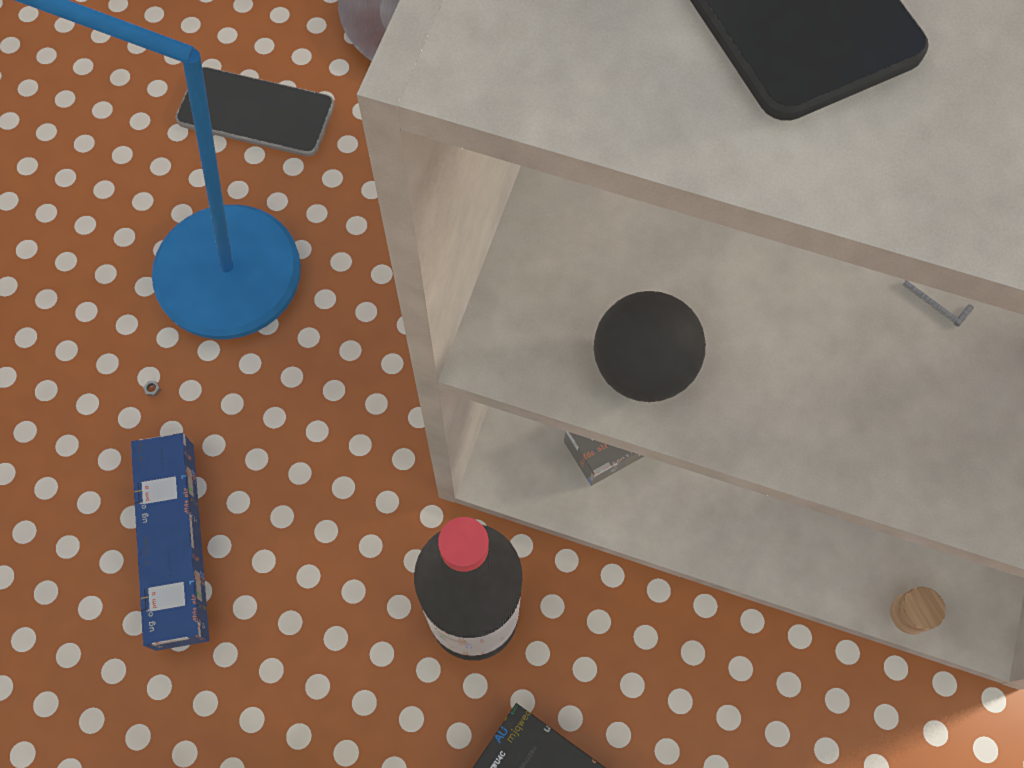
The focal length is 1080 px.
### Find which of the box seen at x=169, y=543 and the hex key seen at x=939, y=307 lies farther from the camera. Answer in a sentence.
Between the box seen at x=169, y=543 and the hex key seen at x=939, y=307, the greater distance from the camera belongs to the box.

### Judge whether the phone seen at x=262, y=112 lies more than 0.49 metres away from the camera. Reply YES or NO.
YES

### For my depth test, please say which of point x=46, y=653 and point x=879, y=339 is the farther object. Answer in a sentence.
Measured from the camera, the farther of point x=46, y=653 and point x=879, y=339 is point x=46, y=653.

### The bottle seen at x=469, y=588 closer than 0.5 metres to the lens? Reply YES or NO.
NO

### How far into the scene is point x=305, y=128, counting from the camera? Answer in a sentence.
Along the camera's viewing axis, point x=305, y=128 is 1.087 metres out.

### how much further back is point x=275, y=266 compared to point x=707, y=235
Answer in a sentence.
Point x=275, y=266 sits deeper in the scene than point x=707, y=235, by 0.310 metres.

